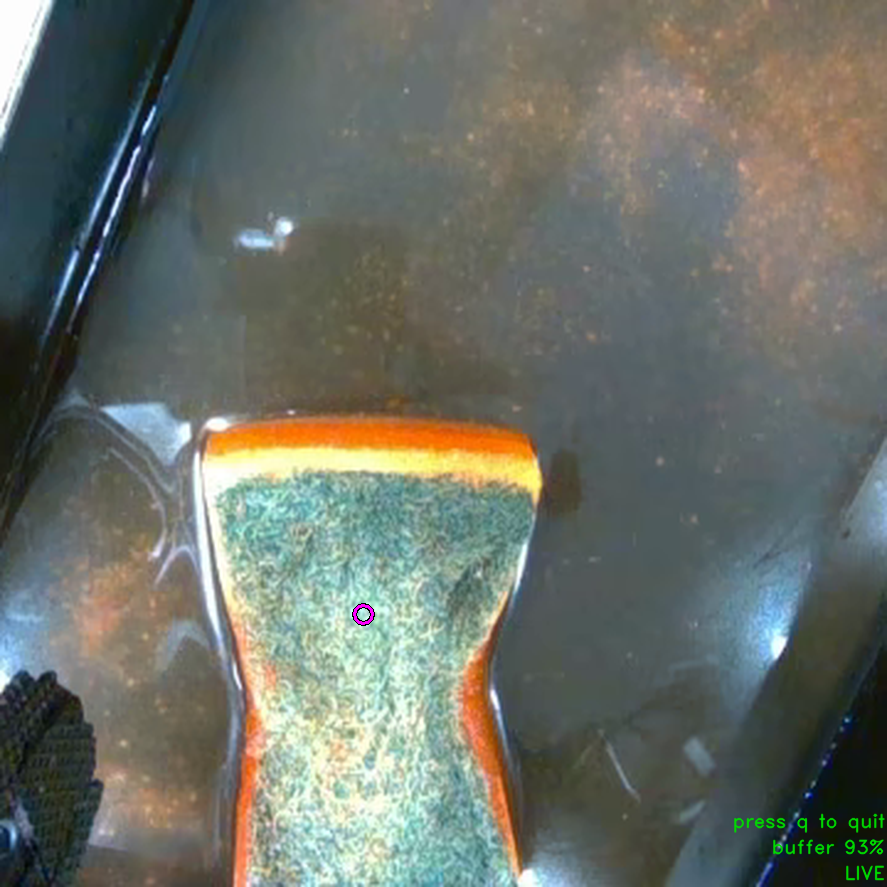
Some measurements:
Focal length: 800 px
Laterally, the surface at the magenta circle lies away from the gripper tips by 0.7 in to the left.
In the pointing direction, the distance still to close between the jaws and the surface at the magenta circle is 1.3 in.
